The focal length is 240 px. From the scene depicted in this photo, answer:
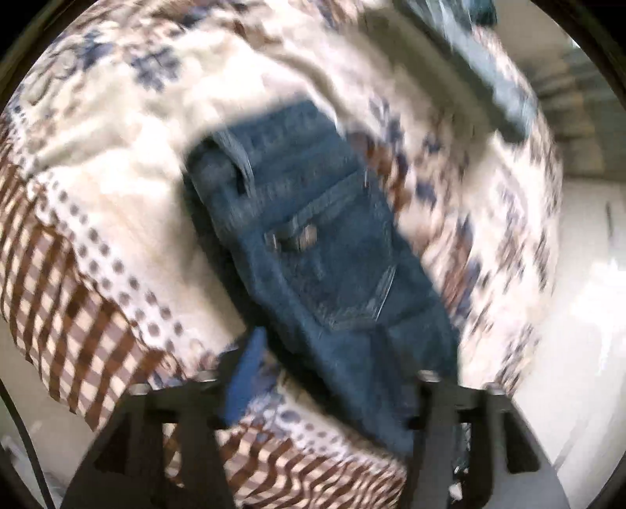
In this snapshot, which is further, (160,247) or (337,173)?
(337,173)

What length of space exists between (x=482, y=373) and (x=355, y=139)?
1.615 feet

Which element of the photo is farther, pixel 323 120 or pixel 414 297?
pixel 414 297

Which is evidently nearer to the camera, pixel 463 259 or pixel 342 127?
pixel 342 127

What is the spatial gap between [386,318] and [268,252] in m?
0.14

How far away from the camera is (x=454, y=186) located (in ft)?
1.00

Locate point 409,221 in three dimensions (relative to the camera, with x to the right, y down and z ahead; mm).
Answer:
(113, -54, 270)

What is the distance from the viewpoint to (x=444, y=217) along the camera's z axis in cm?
29.7

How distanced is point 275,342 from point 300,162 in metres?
0.15

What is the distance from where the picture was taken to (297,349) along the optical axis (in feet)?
0.61

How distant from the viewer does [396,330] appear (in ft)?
0.78

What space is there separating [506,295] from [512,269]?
63mm

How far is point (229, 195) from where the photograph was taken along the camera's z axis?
143 millimetres

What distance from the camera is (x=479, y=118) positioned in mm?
245

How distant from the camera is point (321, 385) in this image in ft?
0.72

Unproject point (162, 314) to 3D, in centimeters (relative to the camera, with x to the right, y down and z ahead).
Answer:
(-12.6, 4.0, 16.6)

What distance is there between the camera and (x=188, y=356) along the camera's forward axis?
0.17 metres

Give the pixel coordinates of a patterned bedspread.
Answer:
(117, 165)
